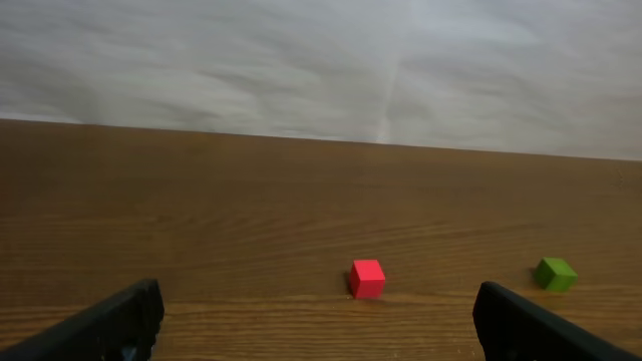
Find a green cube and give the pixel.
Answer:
(554, 273)
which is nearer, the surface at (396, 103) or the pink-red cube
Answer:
the pink-red cube
